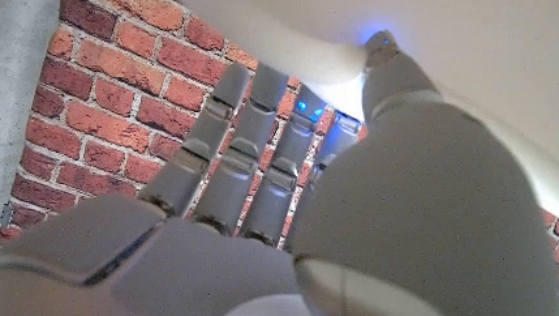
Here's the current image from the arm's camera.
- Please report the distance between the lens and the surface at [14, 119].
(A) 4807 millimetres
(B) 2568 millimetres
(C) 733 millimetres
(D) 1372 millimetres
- C
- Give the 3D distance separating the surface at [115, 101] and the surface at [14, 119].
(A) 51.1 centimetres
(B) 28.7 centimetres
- B
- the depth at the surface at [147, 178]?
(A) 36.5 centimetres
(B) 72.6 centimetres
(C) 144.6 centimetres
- B
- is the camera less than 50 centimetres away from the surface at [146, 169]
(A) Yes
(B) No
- B
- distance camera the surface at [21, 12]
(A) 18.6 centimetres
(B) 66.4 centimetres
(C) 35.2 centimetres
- B
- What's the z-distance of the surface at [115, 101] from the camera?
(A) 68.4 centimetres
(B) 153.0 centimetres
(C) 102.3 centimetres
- A
